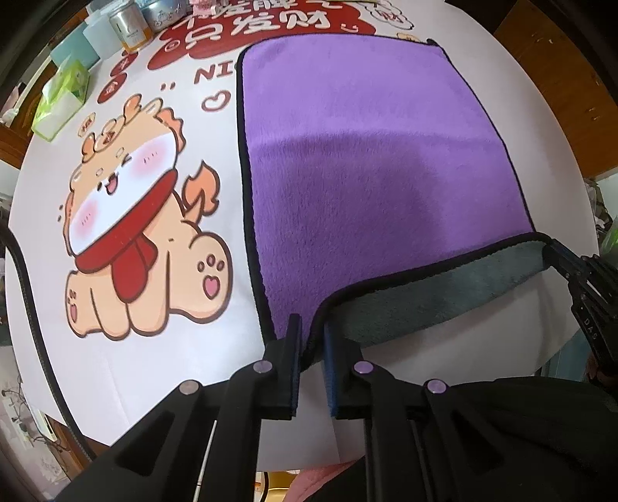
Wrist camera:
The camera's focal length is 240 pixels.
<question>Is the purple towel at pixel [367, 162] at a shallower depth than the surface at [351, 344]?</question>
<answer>no</answer>
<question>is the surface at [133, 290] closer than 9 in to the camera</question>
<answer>yes</answer>
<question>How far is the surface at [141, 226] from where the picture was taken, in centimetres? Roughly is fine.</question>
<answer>Approximately 16 cm.</answer>
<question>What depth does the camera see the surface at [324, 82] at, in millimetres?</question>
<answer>181 mm.</answer>
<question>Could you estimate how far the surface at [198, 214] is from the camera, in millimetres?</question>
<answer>The depth is 167 mm.</answer>
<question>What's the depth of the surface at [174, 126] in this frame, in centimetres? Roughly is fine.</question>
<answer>About 18 cm.</answer>
